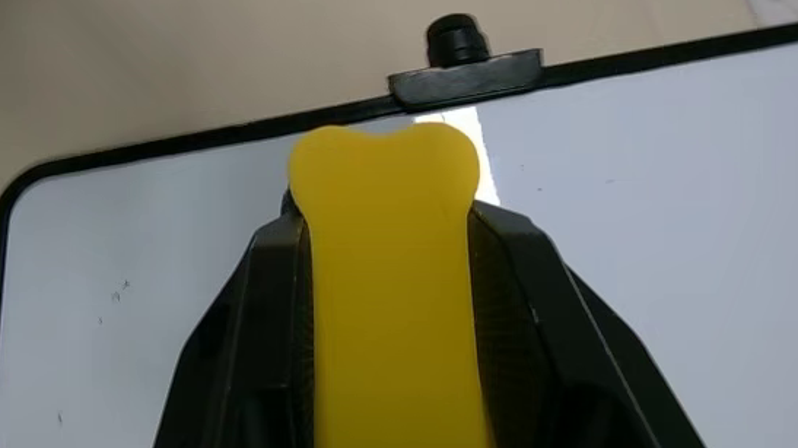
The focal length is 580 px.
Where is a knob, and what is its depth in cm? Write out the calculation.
Location: (457, 41)
Edge pixels: (426, 45), (483, 34)
Apparent size = sqrt((483 - 426)**2 + (45 - 34)**2) = 58 px
Actual size ~ 1.1 cm
Distance from the camera = focal length * actual size / apparent size = 580 * 1.1 / 58 = 11.0 cm
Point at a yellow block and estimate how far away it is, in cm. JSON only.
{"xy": [390, 323], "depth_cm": 8.6}
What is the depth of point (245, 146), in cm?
11.9
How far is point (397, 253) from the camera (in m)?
0.091
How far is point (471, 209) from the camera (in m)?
0.093
